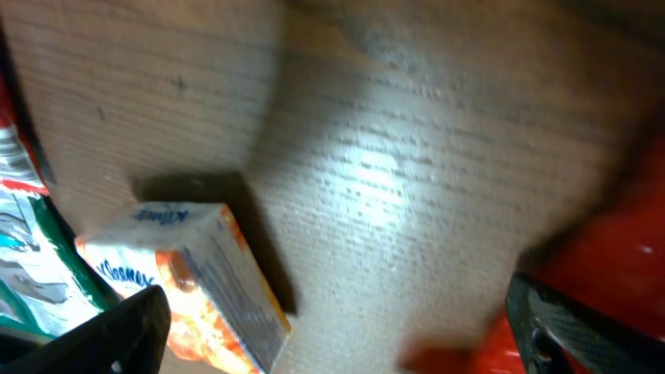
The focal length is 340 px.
[INFO] lateral correction for the red crinkled plastic snack packet (cm; count right as positive): -12.1
[INFO] the red crinkled plastic snack packet up/down from approach axis (gripper frame) (cm; positive means down): -2.1
